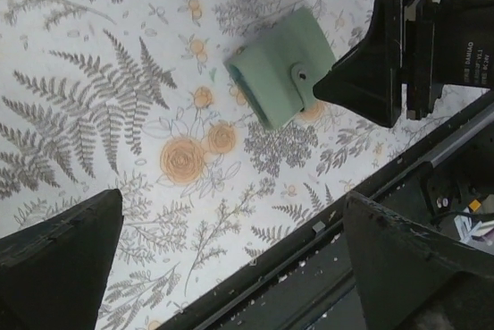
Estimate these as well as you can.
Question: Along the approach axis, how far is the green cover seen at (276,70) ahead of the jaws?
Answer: Something like 20.0 centimetres.

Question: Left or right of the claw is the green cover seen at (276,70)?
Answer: From what I can see, right.

